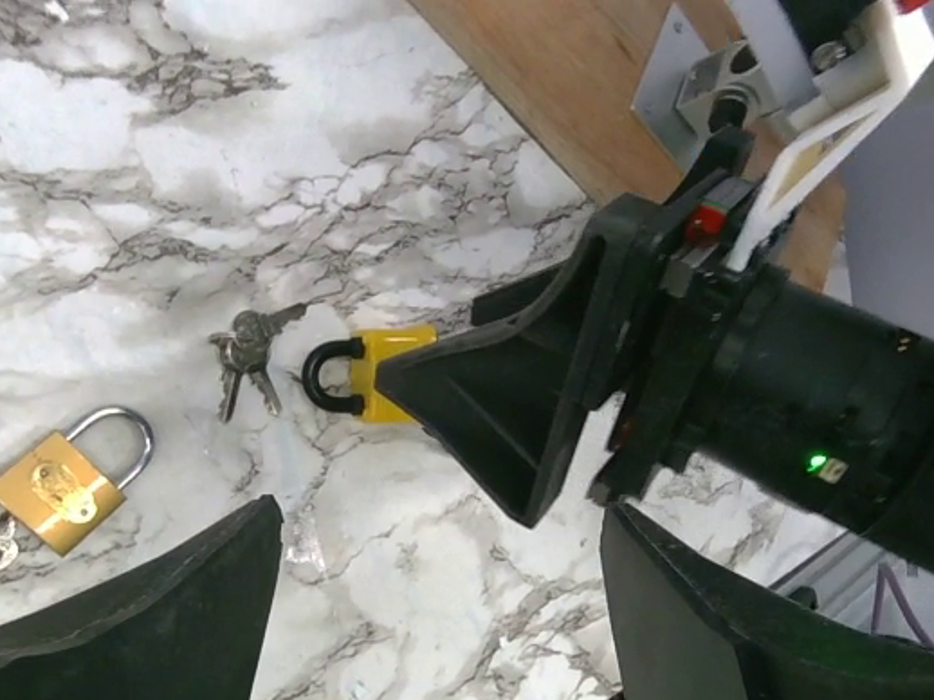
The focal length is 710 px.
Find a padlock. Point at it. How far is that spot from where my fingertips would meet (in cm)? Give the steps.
Where the fingertips would meet: pixel (441, 520), depth ≈ 14.9 cm
Padlock: pixel (56, 493), depth ≈ 25.5 cm
Ahead = object depth - fingertip depth = 25.5 - 14.9 = 10.6 cm
Right of the fingertips ≈ -14.5 cm
Down from the fingertips ≈ 0.4 cm
Straight-line distance = √(ahead² + right² + down²) = √(10.6² + (-14.5)² + 0.4²) = 18.0 cm
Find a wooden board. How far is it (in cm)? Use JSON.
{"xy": [561, 53], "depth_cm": 42.0}
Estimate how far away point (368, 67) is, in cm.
35.3
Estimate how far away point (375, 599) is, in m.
0.353
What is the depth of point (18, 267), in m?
0.260
